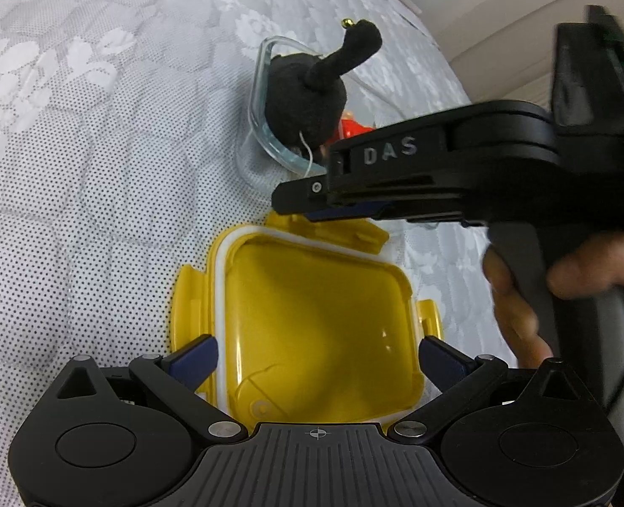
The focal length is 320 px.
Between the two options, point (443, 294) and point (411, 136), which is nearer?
point (411, 136)

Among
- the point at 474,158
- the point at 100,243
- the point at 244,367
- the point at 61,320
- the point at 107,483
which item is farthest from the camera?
the point at 244,367

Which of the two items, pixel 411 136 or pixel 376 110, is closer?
pixel 411 136

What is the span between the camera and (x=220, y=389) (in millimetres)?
145

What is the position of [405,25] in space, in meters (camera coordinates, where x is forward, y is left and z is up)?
(0.782, -0.292, 0.731)

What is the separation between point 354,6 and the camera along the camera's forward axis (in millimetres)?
539

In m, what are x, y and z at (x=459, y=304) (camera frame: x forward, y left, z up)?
(0.346, -0.177, -0.061)

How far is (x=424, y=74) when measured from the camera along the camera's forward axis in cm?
62.8

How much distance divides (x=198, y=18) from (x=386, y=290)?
0.314 m

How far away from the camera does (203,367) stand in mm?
116

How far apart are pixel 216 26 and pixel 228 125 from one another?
0.443ft

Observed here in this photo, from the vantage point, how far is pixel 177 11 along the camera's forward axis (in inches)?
8.46

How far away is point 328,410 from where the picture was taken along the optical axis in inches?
7.24

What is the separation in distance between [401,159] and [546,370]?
0.259ft

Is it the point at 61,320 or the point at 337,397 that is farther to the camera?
the point at 337,397

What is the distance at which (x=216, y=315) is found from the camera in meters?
0.158

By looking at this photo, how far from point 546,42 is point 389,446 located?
1982 mm

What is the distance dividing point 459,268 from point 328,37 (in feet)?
1.220

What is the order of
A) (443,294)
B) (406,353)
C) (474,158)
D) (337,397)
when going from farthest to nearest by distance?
(443,294), (406,353), (337,397), (474,158)

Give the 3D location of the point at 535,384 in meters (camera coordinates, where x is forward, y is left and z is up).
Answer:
(0.066, -0.062, -0.036)

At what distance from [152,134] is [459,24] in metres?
1.557

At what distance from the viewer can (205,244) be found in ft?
0.579

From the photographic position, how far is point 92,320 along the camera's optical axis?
0.120 metres
